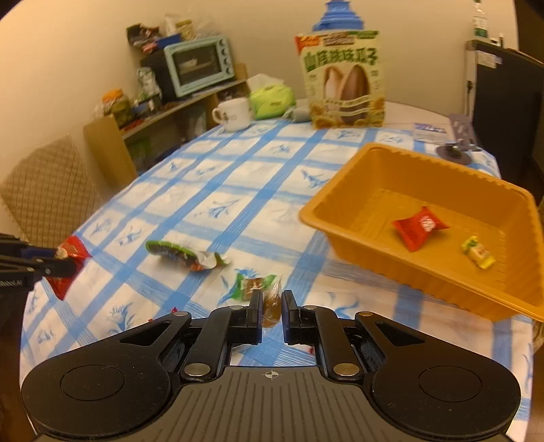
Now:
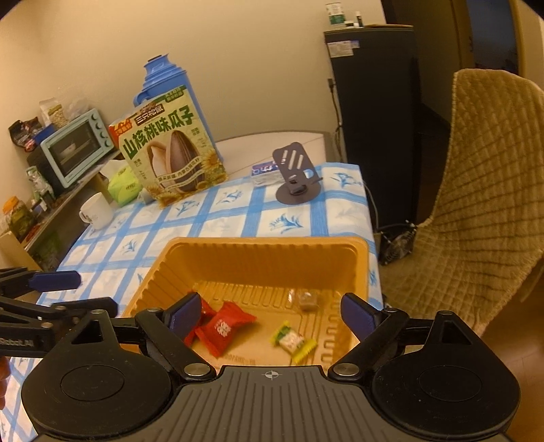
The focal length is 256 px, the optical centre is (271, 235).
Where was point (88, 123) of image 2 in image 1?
[215, 46]
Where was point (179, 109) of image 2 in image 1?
[367, 49]
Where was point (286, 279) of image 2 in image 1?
[465, 208]
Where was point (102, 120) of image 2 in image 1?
[229, 48]
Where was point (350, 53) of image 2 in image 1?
[493, 66]
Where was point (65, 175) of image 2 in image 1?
[181, 84]
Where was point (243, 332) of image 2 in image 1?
[433, 238]
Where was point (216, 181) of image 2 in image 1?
[373, 124]
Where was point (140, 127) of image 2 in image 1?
[327, 48]
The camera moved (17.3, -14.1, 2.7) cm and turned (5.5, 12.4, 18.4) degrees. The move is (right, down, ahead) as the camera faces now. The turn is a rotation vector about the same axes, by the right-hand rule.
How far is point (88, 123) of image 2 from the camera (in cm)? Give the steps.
Match in image 1: (215, 46)
Lens distortion: too large to triangulate
Estimated depth ~ 107.8 cm
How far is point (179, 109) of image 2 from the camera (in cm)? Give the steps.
Match in image 1: (367, 49)
Lens distortion: too large to triangulate
Estimated depth ~ 46.4 cm
